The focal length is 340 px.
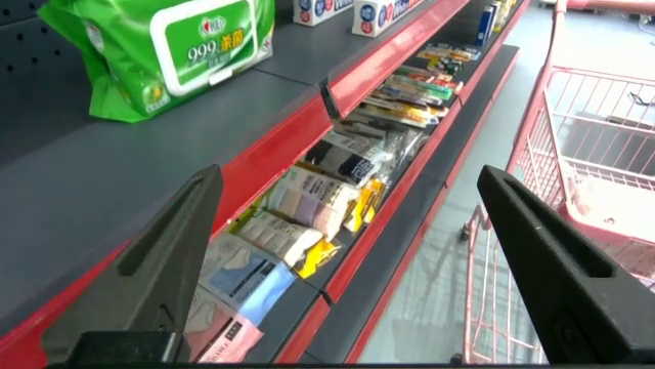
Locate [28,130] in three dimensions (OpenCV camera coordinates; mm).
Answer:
(-269, -58, 305)

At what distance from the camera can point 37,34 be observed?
1.238 feet

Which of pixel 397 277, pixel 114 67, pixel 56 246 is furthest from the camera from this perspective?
pixel 397 277

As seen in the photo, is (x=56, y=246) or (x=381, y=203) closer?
(x=56, y=246)

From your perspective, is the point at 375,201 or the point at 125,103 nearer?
the point at 125,103

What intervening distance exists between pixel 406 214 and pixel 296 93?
98.2 centimetres

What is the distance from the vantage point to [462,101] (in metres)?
1.138

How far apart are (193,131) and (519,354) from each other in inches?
45.73

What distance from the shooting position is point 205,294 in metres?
0.593

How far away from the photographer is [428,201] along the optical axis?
1.272m

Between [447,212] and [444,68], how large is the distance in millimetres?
572

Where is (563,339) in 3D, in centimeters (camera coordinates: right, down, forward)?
(6.3, 3.8, 8.9)

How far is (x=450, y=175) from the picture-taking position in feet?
4.518

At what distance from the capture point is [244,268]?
24.72 inches

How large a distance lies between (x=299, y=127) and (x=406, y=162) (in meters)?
0.618

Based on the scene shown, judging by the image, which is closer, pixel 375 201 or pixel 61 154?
pixel 61 154

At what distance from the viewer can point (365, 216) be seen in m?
0.745

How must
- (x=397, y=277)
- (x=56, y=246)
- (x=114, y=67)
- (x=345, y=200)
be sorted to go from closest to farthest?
(x=56, y=246) < (x=114, y=67) < (x=345, y=200) < (x=397, y=277)

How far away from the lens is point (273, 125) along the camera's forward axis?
292 millimetres

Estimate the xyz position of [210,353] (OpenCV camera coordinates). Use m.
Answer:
(-0.178, 0.246, 0.524)

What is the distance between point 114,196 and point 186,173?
0.165 feet

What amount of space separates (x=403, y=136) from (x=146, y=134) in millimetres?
710

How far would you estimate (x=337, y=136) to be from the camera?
816 mm
